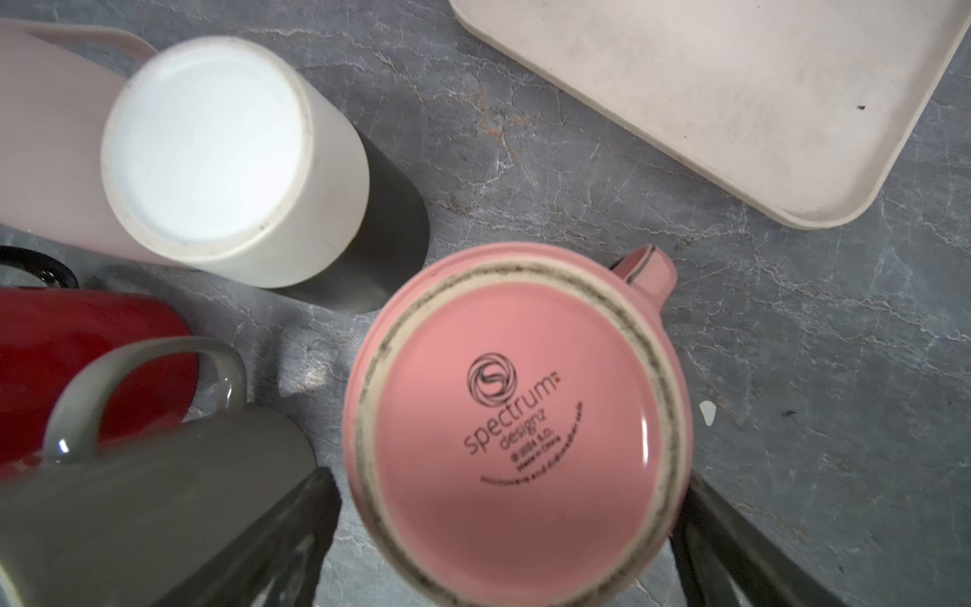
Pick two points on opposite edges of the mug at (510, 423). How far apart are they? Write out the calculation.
True span: about 7.8 cm
Edge pixels: (343, 423), (690, 425)
Span in the image = sqrt((690 - 343)^2 + (425 - 423)^2) = 347 px
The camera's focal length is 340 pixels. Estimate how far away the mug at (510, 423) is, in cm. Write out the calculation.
Depth = focal length * true span / span in the image = 340 * 7.8 / 347 = 7.6 cm
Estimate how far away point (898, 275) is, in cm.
19.1
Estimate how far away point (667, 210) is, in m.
0.200
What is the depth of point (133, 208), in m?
0.103
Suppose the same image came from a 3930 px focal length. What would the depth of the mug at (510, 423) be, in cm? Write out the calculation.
Depth = focal length * true span / span in the image = 3930 * 7.8 / 347 = 88.3 cm
